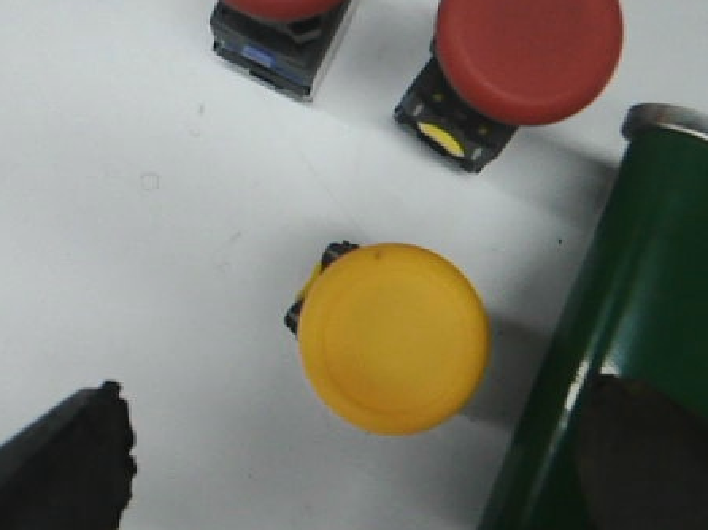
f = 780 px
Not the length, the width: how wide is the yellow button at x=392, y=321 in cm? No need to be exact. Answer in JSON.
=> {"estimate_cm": 4}
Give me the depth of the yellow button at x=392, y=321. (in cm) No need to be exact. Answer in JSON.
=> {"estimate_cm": 16}
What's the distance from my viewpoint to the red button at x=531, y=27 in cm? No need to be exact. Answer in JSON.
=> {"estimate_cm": 16}
